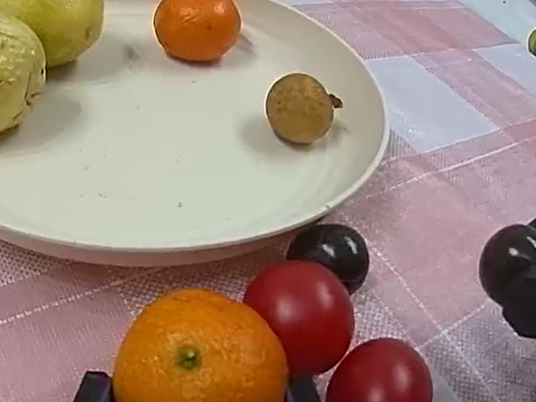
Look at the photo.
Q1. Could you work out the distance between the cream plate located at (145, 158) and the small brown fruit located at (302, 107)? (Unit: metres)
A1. Around 0.063 m.

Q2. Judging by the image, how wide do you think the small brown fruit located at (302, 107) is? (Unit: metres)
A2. Around 0.027 m.

